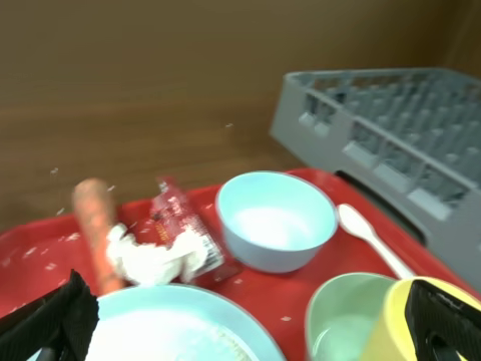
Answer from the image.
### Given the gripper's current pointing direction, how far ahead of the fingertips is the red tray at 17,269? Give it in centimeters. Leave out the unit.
14.3

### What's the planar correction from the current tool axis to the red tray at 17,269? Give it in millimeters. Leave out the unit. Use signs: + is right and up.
-199, -116

